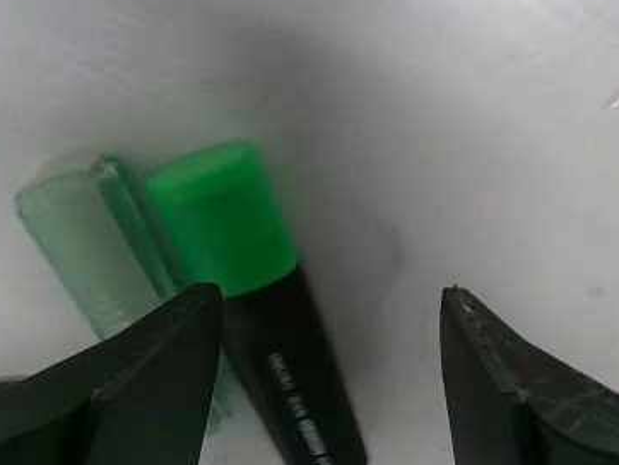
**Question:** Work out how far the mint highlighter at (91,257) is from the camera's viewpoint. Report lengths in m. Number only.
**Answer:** 0.164

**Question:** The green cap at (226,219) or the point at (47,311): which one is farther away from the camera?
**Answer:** point at (47,311)

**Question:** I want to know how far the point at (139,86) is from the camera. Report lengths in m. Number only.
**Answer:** 0.157

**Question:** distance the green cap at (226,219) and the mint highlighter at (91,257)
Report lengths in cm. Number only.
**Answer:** 3.6

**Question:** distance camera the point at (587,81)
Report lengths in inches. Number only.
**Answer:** 6.1

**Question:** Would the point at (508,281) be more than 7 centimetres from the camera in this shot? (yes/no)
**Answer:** yes

